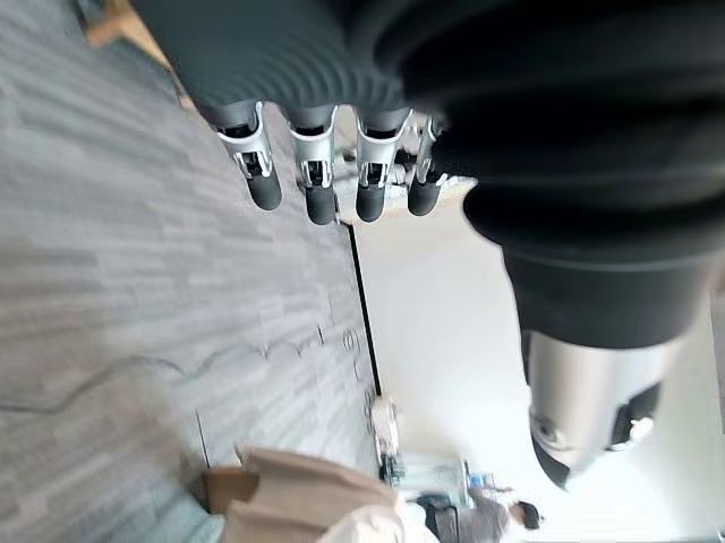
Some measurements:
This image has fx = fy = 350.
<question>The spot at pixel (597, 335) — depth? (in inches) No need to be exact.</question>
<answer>4 inches.</answer>
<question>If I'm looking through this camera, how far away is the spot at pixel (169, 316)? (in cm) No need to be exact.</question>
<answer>100 centimetres.</answer>
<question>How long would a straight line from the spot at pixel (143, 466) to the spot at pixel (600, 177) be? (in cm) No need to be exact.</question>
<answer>107 centimetres.</answer>
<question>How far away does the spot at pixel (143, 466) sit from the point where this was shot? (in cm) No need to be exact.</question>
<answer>85 centimetres.</answer>
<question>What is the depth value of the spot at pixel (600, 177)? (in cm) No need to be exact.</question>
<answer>6 centimetres.</answer>
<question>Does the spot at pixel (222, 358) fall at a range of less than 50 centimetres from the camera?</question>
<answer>No.</answer>
